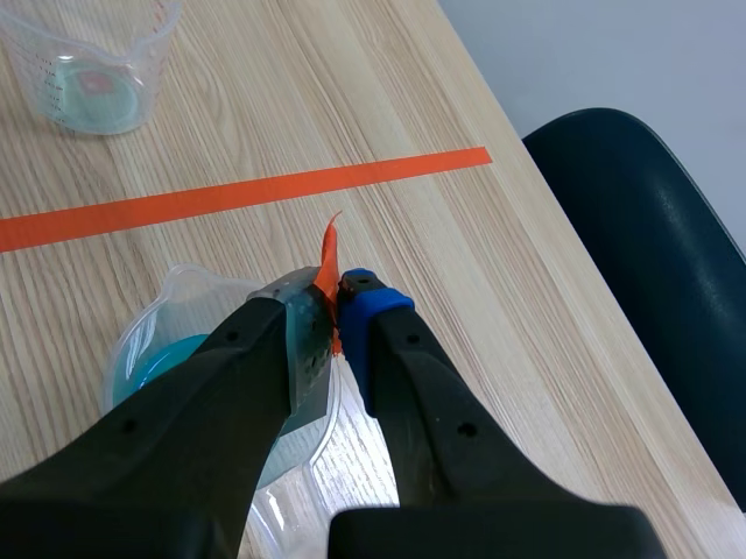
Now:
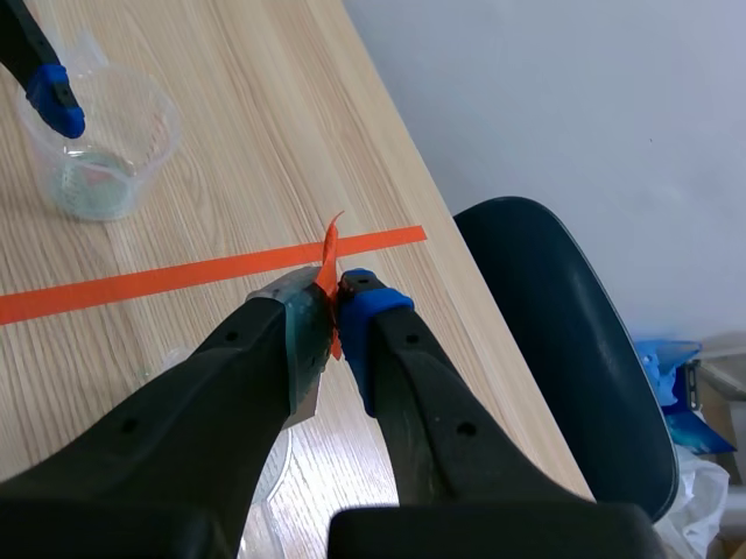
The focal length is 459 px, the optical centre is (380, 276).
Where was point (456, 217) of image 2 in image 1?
[527, 137]
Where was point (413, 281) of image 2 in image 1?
[478, 209]
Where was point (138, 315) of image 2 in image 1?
[149, 244]
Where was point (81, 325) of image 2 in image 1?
[80, 257]
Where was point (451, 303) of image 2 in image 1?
[526, 235]
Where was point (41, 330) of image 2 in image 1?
[32, 262]
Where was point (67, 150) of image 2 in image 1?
[56, 55]
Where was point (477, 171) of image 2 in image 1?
[536, 108]
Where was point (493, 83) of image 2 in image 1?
out of view
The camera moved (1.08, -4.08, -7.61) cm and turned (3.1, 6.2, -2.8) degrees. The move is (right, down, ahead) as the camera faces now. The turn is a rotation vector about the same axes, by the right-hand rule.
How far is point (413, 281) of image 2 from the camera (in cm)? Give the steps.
Same point in image 1: (478, 209)
Lens distortion: small
With the camera's turn undone = (478, 209) rotated by (-3.1, -6.2, 2.8) degrees = (429, 239)
Parallax in y = 239 - 281 = -42 px
Pixels from centre = 239 - 276 = -37 px
Depth = (focal length * move down - pixels from centre * move ahead) / parallax = (459 * (-4.08) - (-37) * (-7.61)) / (-42) = (-1872.72 - 281.57) / (-42) = -2154.29 / (-42) = 51.3 cm
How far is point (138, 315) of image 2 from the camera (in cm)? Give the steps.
Same point in image 1: (149, 244)
Lens distortion: small
With the camera's turn undone = (149, 244) rotated by (-3.1, -6.2, 2.8) degrees = (85, 254)
Parallax in y = 254 - 315 = -61 px
Pixels from centre = 254 - 276 = -22 px
Depth = (focal length * move down - pixels from centre * move ahead) / parallax = (459 * (-4.08) - (-22) * (-7.61)) / (-61) = (-1872.72 - 167.42) / (-61) = -2040.14 / (-61) = 33.4 cm
